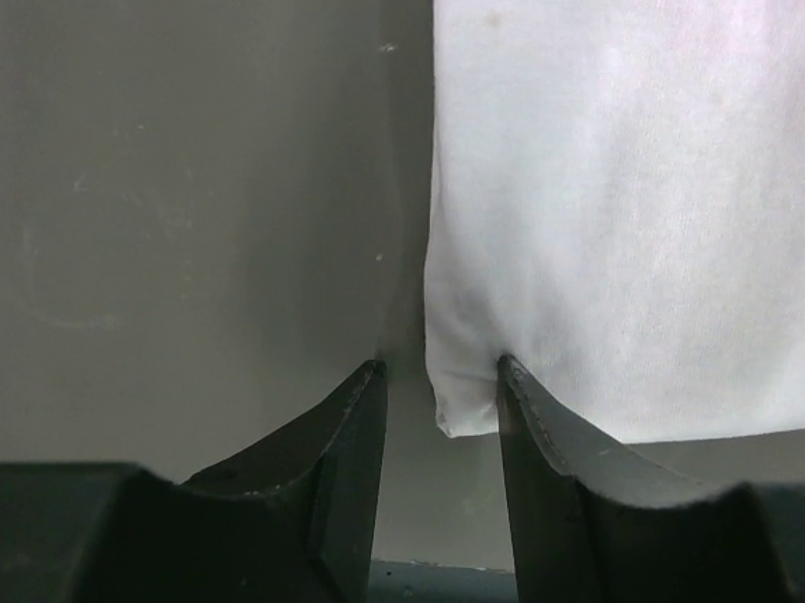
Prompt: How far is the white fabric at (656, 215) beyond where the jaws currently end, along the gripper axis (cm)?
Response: 2

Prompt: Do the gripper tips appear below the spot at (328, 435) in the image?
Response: no

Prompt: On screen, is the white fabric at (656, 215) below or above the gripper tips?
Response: above

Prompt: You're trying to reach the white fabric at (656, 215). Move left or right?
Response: right

